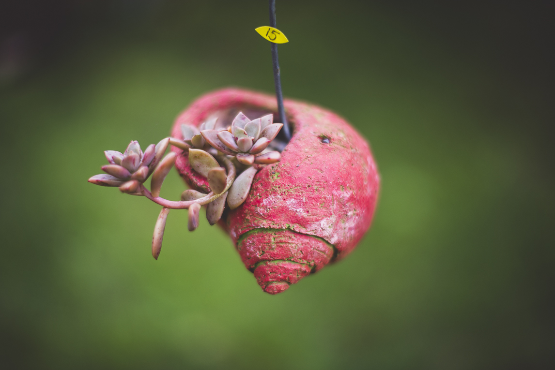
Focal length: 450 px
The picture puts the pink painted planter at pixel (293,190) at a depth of 11.4 inches.
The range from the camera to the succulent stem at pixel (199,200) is 11.0 inches.
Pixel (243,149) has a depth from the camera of 11.2 inches.
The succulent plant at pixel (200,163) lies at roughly 11.7 inches from the camera.
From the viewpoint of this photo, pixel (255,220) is 11.5 inches away.
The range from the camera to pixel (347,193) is 11.8 inches.
